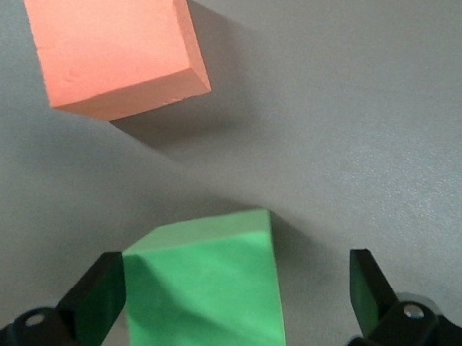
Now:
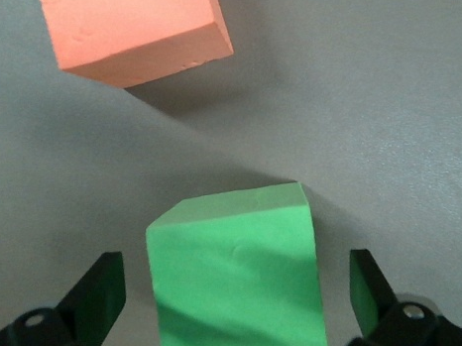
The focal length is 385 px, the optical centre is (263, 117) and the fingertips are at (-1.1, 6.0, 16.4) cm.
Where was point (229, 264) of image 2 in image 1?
[198, 281]
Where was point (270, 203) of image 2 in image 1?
[236, 229]
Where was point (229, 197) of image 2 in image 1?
[200, 224]
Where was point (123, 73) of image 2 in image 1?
[108, 109]
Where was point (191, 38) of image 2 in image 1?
[170, 80]
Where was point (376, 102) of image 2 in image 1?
[340, 138]
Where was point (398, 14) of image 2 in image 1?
[360, 58]
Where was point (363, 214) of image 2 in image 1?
[328, 241]
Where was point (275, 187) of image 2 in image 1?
[243, 215]
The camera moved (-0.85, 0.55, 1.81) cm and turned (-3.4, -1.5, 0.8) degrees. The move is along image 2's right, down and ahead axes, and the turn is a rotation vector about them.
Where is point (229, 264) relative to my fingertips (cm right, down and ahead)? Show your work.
In image 1: (198, 281)
Lens distortion: small
Corrected for the turn = (198, 281) rotated by (3.4, 1.5, -0.8) degrees = (212, 255)
Disparity in x = 212 - 229 = -17 px
Pixels from centre = 212 - 263 = -51 px
Depth = (focal length * move right - pixels from centre * move ahead) / disparity = (385 * (-0.85) - (-51) * 1.81) / (-17) = (-327.25 - (-92.31)) / (-17) = -234.94 / (-17) = 13.8 cm
Right of the camera = (x - centre x) * depth / focal length = (229 - 263) * 13.8 / 385 = -1.2 cm
Down from the camera = (y - centre y) * depth / focal length = (264 - 117) * 13.8 / 385 = 5.3 cm
From the fingertips = (right, down, depth) - fingertips = (-1.2, 5.3, 13.8) - (-1.1, 6.0, 16.4) = (-0.1, -0.7, -2.6) cm
If I closed now, would that point be between the fingertips? yes
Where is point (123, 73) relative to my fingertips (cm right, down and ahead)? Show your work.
In image 1: (108, 109)
Lens distortion: small
Corrected for the turn = (108, 109) rotated by (3.4, 1.5, -0.8) degrees = (119, 88)
Disparity in y = 88 - 73 = 15 px
Pixels from centre = 88 - 117 = -29 px
Depth = (focal length * move down - pixels from centre * move ahead) / disparity = (385 * 0.55 - (-29) * 1.81) / 15 = (211.75 - (-52.49)) / 15 = 264.24 / 15 = 17.6 cm
Right of the camera = (x - centre x) * depth / focal length = (123 - 263) * 17.6 / 385 = -6.4 cm
Down from the camera = (y - centre y) * depth / focal length = (73 - 117) * 17.6 / 385 = -2.0 cm
From the fingertips = (right, down, depth) - fingertips = (-6.4, -2.0, 17.6) - (-1.1, 6.0, 16.4) = (-5.3, -8.0, 1.2) cm
If I closed now, would that point be between the fingertips? no
